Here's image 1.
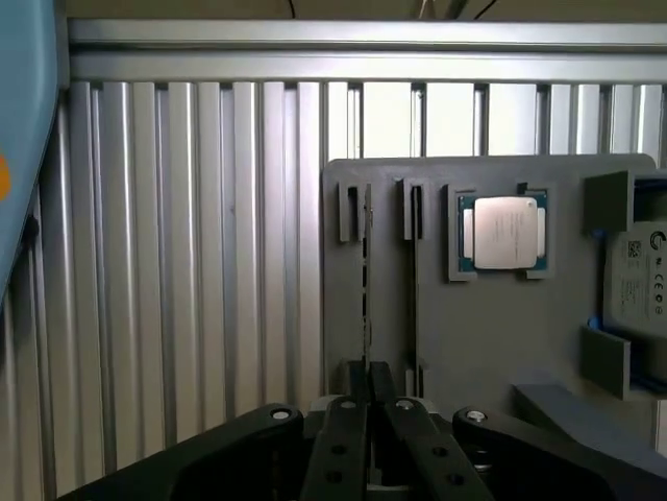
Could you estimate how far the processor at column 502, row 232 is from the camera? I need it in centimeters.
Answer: 24.1cm.
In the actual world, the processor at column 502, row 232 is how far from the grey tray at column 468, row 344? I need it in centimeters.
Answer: 7.3cm.
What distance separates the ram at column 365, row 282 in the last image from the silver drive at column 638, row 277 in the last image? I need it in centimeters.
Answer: 15.1cm.
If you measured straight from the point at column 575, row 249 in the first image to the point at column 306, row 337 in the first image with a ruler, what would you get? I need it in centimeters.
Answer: 17.8cm.
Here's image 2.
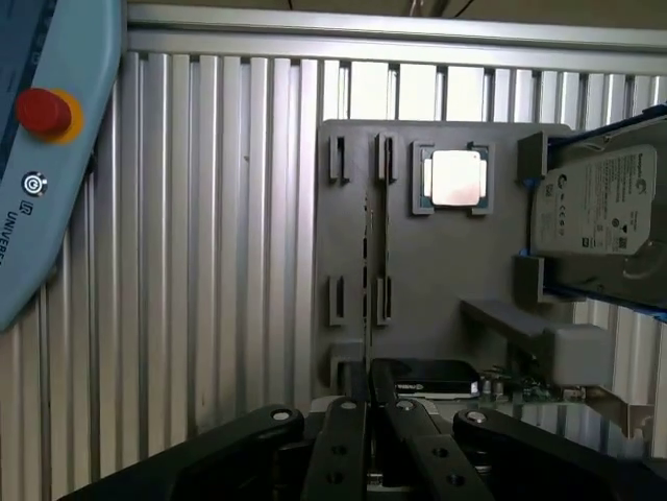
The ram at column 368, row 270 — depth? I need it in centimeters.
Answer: 33.2cm.
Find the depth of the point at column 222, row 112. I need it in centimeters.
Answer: 33.0cm.
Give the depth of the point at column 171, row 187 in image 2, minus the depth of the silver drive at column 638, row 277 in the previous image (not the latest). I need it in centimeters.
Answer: 10.8cm.
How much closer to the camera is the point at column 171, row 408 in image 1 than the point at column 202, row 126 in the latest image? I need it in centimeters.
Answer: 6.2cm.
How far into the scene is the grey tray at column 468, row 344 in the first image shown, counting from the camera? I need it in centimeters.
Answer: 25.7cm.
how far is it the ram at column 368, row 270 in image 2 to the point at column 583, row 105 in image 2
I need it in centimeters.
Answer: 23.0cm.
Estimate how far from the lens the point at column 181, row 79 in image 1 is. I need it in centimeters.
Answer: 25.4cm.
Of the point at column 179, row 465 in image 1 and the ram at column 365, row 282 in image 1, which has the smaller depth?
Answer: The point at column 179, row 465 in image 1.
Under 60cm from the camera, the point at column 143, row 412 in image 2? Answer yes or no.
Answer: Yes.
